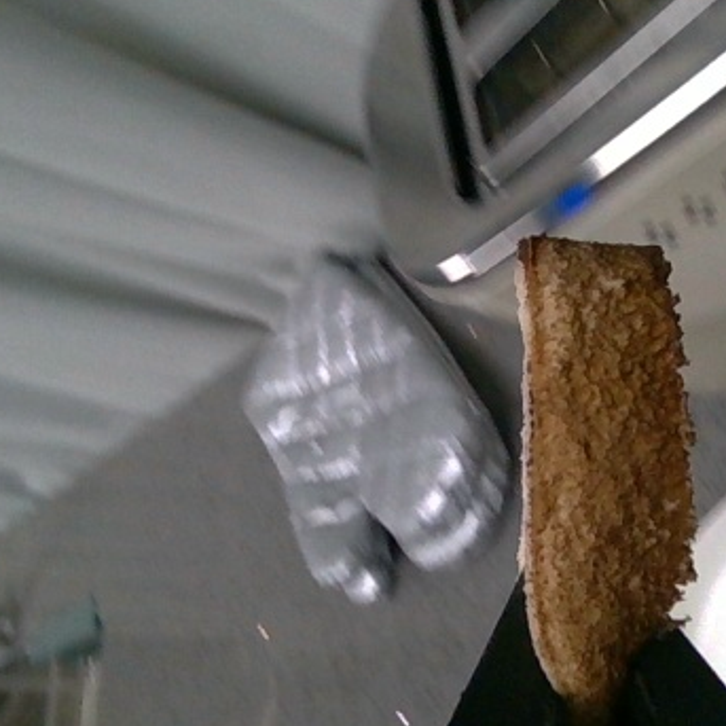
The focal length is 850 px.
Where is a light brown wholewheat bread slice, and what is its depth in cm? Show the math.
Position in the image: (610, 521)
Edges: (603, 245), (610, 706)
Span in the image = sqrt((610 - 603)**2 + (706 - 245)**2) = 461 px
Real span ~ 4.5 cm
Depth = focal length * real span / span in the image = 850 * 4.5 / 461 = 8.3 cm
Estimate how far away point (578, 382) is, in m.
0.082
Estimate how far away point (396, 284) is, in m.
0.582
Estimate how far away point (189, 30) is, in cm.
47.3
